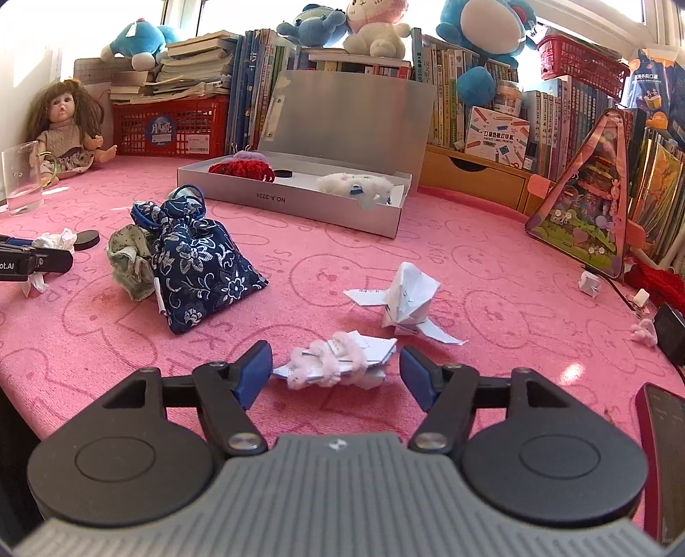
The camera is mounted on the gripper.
[request] Could you figure out which of pixel (x=436, y=347) and pixel (x=316, y=124) is farther away?
[reply] Pixel (x=316, y=124)
[request] Let me know the depth of pixel (x=277, y=14). A rough figure will do.
[reply] About 665 millimeters
[request] distance from camera to pixel (x=169, y=462)? A rough figure will do.
[reply] About 46 millimeters
[request] how far is it pixel (x=316, y=124) to pixel (x=351, y=347)
A rough figure will do.
[reply] About 530 millimeters
[request] Work out which of pixel (x=380, y=187) and pixel (x=351, y=347) is closer to the camera.
[reply] Pixel (x=351, y=347)
[request] Please tell me the depth of pixel (x=574, y=136) as seen from the camera. A rough figure will do.
[reply] About 472 millimeters
